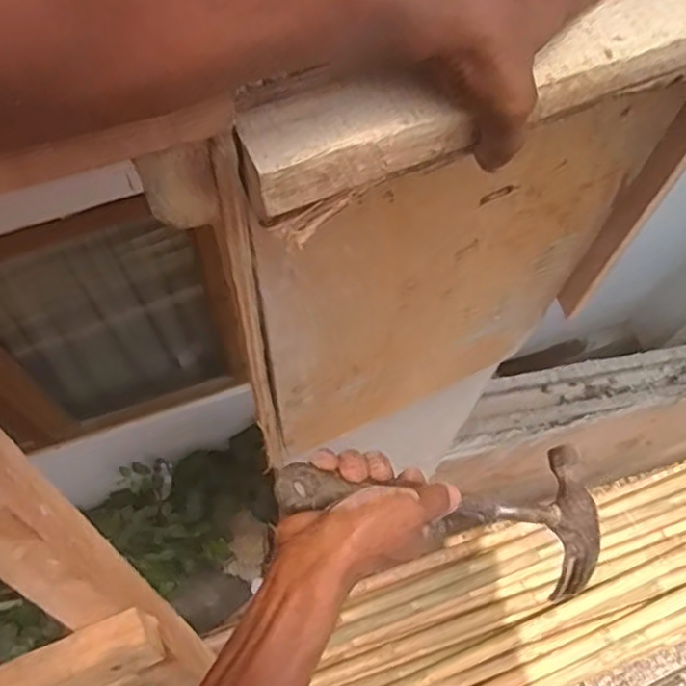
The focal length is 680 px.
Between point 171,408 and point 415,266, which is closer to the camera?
point 415,266

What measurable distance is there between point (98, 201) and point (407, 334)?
114.3 centimetres

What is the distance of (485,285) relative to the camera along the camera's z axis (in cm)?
61.7

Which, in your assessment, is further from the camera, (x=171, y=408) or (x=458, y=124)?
(x=171, y=408)

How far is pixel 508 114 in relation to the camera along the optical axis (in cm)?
30.8

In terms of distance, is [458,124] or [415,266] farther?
[415,266]

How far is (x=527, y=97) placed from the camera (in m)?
0.305

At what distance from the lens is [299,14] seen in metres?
0.241

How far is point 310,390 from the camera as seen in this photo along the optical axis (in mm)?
662

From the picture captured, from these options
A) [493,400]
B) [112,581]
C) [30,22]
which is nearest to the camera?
[30,22]

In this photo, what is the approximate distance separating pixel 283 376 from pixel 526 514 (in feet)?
0.774

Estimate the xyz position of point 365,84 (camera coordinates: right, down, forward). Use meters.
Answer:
(0.010, -0.119, 0.329)

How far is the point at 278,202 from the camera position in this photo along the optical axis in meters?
0.329

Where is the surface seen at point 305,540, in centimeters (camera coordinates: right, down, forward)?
(-2.1, 11.5, 38.8)

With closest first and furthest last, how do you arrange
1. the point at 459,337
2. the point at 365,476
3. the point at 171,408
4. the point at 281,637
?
the point at 281,637
the point at 365,476
the point at 459,337
the point at 171,408

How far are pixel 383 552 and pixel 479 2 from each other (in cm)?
27.8

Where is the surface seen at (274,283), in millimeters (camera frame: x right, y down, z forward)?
(-46, -39, 462)

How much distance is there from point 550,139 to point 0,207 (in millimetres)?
1364

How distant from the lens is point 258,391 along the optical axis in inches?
24.08

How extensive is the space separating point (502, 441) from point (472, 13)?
2331 millimetres

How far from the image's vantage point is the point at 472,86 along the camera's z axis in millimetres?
300

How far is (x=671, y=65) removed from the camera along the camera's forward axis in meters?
0.364

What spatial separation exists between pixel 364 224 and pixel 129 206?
130.2 cm
